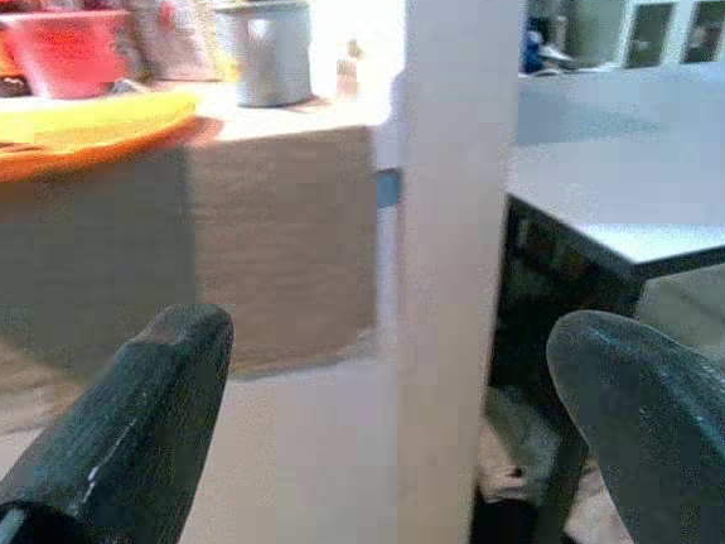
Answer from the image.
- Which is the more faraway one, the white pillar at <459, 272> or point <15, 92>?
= point <15, 92>
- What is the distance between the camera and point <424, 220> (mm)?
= 395
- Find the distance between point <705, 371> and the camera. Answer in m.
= 0.070
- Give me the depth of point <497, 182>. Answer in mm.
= 397
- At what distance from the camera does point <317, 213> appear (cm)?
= 36.4
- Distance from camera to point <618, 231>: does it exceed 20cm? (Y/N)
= Y
